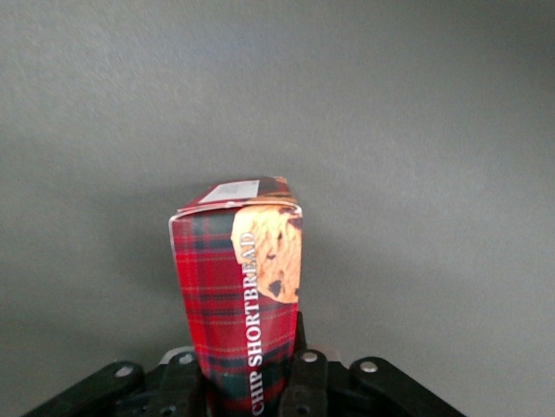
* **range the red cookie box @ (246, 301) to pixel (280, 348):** 21 mm.
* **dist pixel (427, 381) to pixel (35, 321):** 216 mm.
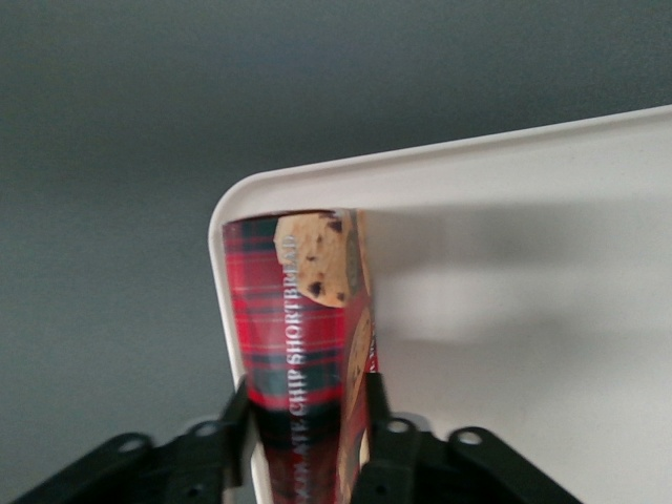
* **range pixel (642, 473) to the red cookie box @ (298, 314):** 191 mm.
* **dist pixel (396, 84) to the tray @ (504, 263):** 98 mm.
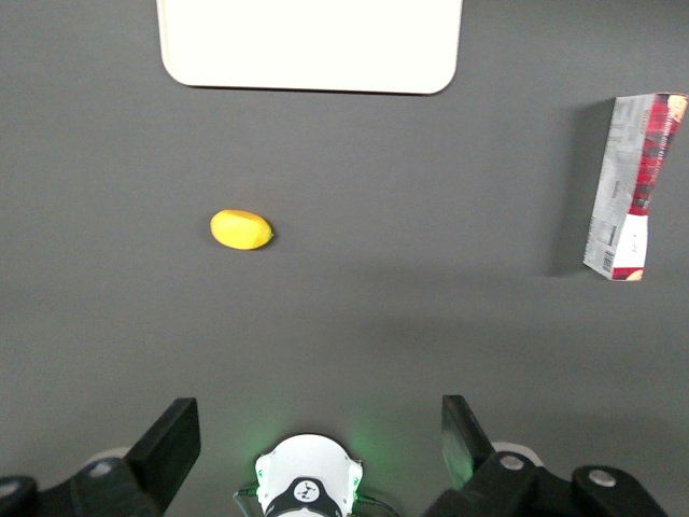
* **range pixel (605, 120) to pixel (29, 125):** 791 mm.
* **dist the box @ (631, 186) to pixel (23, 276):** 887 mm.
